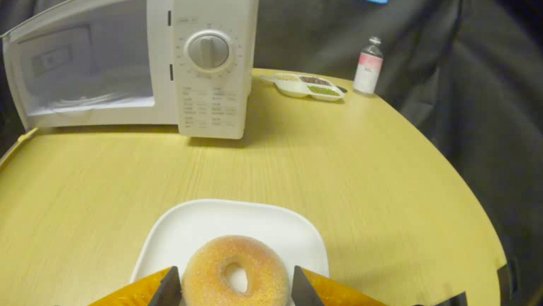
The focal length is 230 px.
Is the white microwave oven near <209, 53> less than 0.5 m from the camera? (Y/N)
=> Y
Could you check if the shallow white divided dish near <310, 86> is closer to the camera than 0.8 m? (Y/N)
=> Y
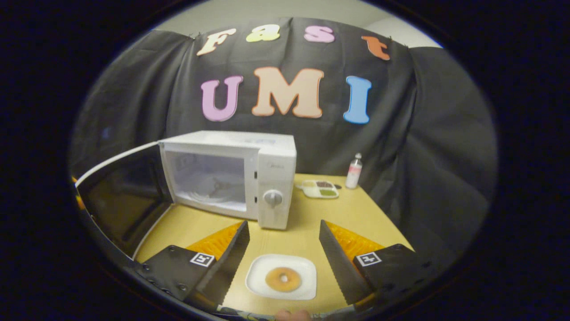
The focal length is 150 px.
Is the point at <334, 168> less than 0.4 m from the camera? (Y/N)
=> N
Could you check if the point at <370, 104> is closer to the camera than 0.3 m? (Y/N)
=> N
